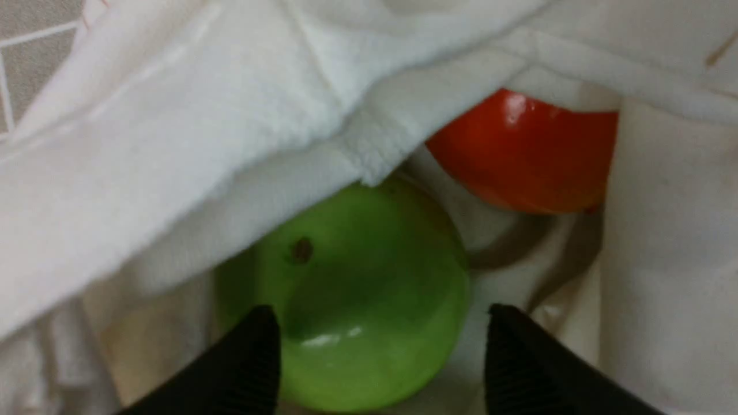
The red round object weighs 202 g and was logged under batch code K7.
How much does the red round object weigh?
The red round object weighs 202 g.
What's the camera's distance to the apple at x=357, y=288 (cm)?
The apple at x=357, y=288 has a depth from the camera of 12.5 cm.
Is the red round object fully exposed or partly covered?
The red round object is partly covered.
How far is point x=419, y=165 from me, looking through this camera (cm)?
The photo places point x=419, y=165 at a depth of 17.8 cm.
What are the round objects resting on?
White cloth
How do point x=49, y=56 and point x=35, y=348 compare, which is closer to the camera?
In the comparison between point x=49, y=56 and point x=35, y=348, the closer to the camera is point x=35, y=348.
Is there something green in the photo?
Yes, there is.
I want to know how far the apple at x=357, y=288 is from point x=364, y=358. I need it in cm.
The distance from the apple at x=357, y=288 to point x=364, y=358 is 1.7 cm.
